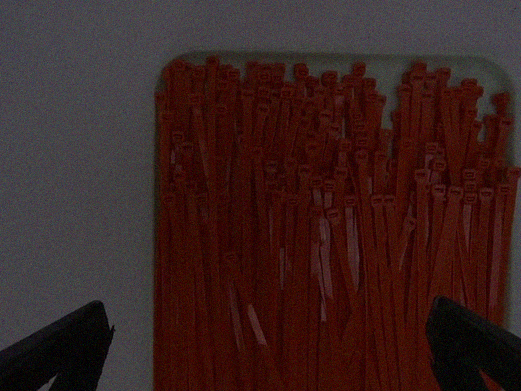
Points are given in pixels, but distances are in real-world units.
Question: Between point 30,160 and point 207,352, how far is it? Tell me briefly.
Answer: Somewhere around 7.5 in.

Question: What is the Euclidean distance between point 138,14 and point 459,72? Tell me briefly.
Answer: roughly 9.5 in

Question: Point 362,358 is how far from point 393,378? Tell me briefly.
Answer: Close to 1.1 in.

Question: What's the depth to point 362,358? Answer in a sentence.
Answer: It's 9.2 in away.

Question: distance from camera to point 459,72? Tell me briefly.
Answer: Maybe 9.3 in.

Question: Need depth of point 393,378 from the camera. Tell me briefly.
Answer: Approximately 9.1 in.

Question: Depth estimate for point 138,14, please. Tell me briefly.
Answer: Around 9.6 in.

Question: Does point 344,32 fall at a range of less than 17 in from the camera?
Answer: yes

